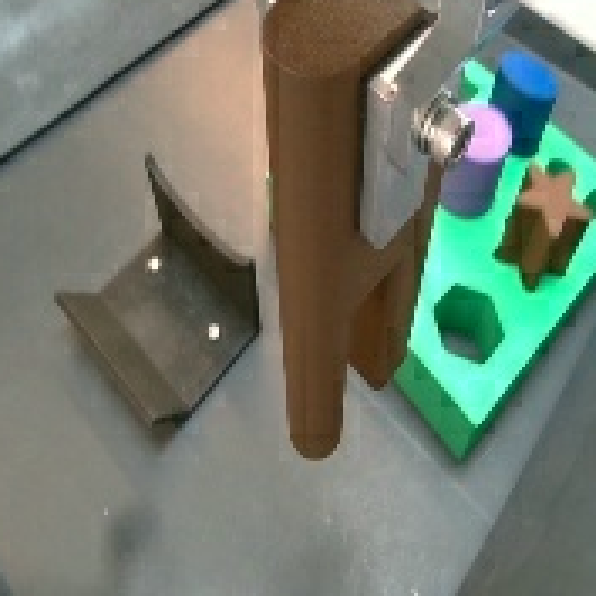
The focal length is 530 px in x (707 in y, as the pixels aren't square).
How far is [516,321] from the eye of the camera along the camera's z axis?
38.1 centimetres

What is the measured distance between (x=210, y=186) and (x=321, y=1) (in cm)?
40.5

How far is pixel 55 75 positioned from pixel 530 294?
0.481 metres

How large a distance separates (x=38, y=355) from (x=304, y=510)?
0.772 feet

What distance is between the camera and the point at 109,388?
42.1cm

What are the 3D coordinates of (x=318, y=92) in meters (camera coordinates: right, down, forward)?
(0.004, -0.031, 0.105)

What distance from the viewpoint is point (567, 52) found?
1.844ft

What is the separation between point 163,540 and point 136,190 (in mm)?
253

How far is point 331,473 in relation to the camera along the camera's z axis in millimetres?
389

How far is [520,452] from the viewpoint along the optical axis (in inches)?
15.41

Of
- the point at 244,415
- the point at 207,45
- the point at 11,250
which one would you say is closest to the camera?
the point at 244,415

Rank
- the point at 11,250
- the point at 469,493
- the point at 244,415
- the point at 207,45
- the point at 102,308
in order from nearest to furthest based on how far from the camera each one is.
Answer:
1. the point at 469,493
2. the point at 244,415
3. the point at 102,308
4. the point at 11,250
5. the point at 207,45

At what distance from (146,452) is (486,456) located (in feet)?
0.834

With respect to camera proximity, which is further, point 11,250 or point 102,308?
point 11,250

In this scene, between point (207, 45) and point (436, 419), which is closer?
point (436, 419)

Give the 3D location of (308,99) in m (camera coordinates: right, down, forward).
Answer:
(0.002, -0.030, 0.106)

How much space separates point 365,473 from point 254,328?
0.124 m

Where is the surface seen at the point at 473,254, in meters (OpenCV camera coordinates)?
(0.138, -0.026, 0.407)

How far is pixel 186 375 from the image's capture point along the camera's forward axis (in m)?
0.418

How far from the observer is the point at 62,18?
21.38 inches

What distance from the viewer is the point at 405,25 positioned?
0.361 ft

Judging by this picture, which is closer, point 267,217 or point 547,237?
point 547,237

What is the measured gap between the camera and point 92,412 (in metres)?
0.413
